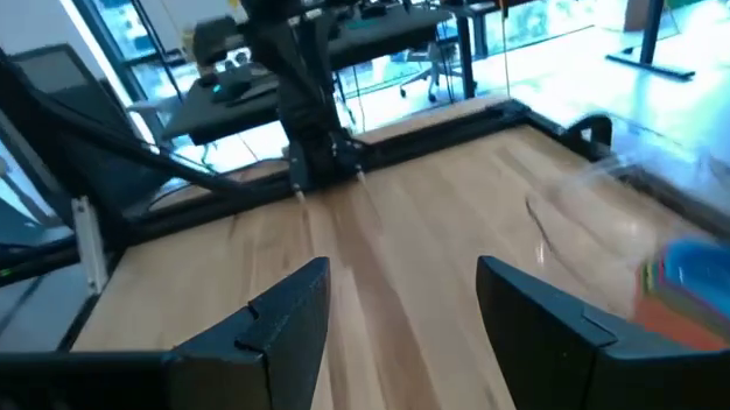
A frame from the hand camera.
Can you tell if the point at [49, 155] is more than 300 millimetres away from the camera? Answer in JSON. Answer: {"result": true}
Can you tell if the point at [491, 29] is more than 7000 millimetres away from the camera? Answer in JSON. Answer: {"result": false}
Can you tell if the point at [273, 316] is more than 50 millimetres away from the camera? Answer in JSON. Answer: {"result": true}
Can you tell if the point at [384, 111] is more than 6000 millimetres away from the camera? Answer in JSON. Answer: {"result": false}
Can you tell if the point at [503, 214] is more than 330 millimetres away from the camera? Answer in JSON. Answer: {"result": true}
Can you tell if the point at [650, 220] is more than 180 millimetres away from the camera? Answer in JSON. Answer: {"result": true}
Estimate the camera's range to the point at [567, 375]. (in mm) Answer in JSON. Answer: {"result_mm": 64}
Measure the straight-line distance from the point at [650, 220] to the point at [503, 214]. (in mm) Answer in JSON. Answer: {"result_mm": 158}
